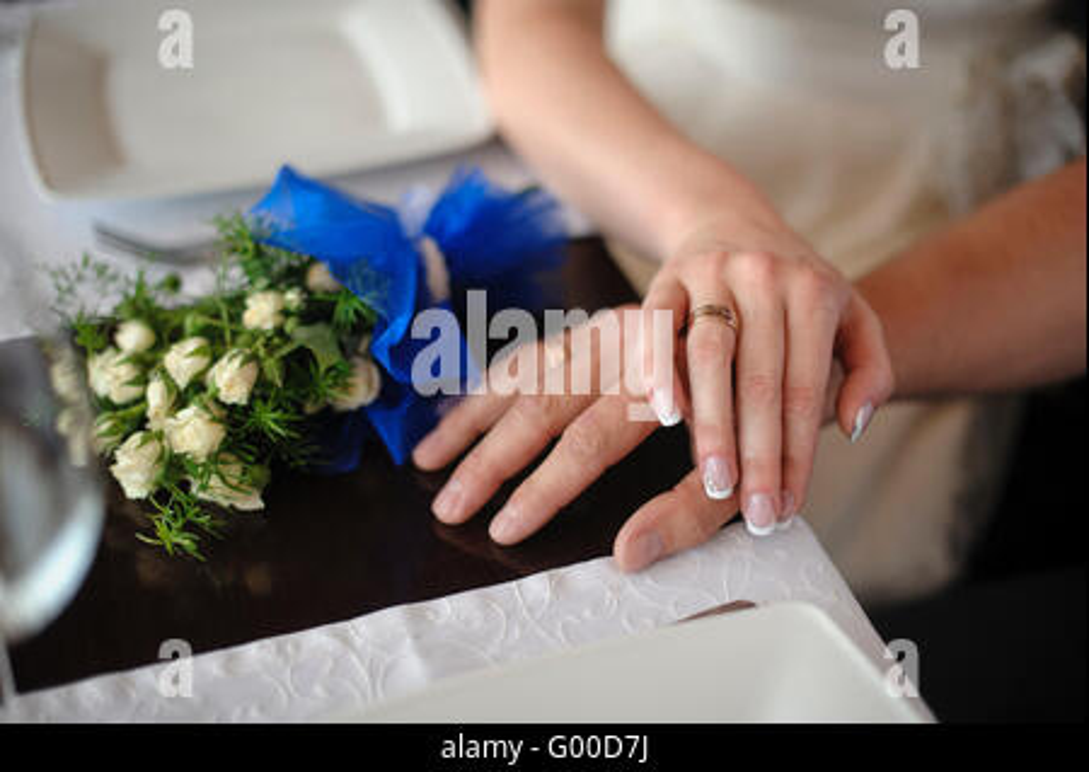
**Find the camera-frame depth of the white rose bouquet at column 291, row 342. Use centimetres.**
61.8 cm

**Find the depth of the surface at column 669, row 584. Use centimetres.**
59.3 cm

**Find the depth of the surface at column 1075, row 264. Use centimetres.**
80.6 cm

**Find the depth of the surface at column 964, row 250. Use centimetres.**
80.3 cm

